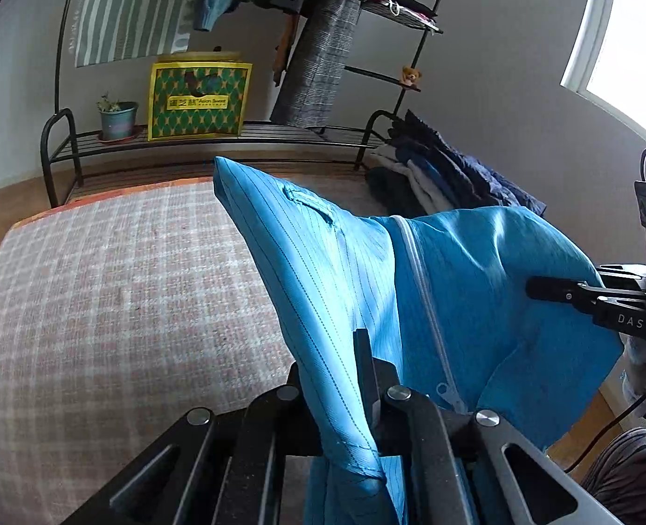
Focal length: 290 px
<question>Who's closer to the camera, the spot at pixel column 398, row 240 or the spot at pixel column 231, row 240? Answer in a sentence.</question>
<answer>The closer one is the spot at pixel column 398, row 240.</answer>
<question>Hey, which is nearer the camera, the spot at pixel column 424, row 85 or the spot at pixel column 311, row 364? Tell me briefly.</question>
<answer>The spot at pixel column 311, row 364, I think.</answer>
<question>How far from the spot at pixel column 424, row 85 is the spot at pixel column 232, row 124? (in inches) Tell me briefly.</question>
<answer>Just about 46.3 inches.</answer>
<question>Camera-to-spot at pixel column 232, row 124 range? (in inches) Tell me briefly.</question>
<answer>Approximately 33.9 inches.</answer>
